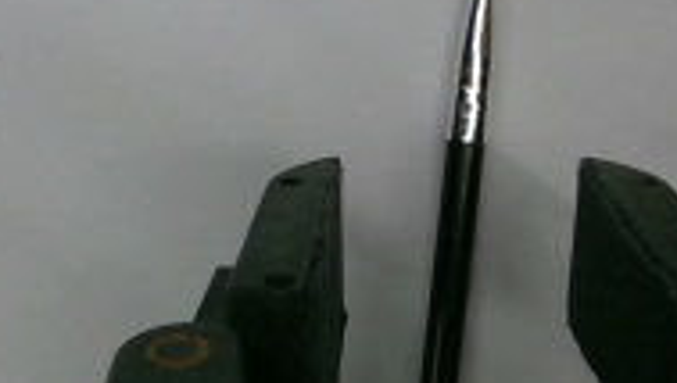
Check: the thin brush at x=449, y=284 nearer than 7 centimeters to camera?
No.
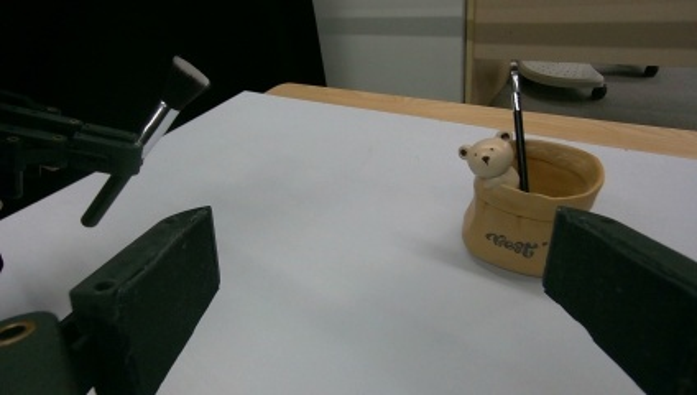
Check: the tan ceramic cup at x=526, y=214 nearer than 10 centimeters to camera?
No.
